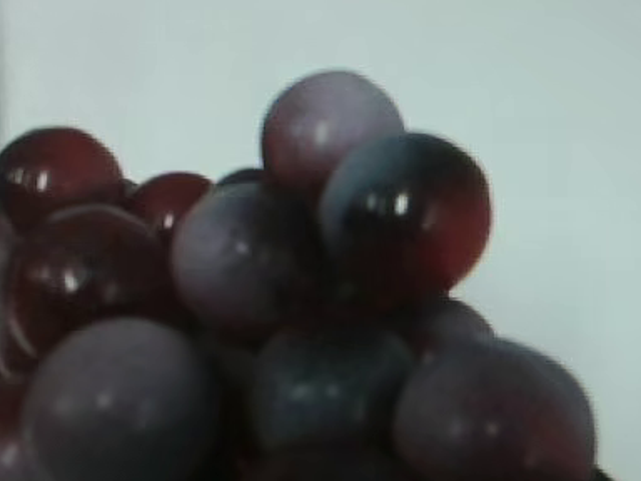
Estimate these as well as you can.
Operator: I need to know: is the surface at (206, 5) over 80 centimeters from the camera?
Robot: No.
